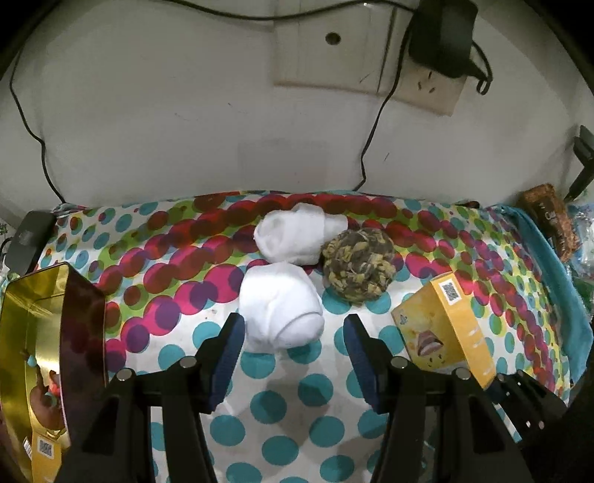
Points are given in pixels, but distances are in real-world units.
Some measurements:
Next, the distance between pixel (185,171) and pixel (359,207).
About 7.3 inches apart.
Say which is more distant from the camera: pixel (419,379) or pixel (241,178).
Pixel (241,178) is further.
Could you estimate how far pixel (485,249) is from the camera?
Pixel (485,249) sits about 8.5 inches away.
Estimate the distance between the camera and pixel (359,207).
Maybe 9.0 inches.
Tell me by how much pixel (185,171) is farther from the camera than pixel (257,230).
1.4 inches.
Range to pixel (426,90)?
Depth: 5.2 inches.
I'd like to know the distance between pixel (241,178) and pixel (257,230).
I get 3.3 inches.
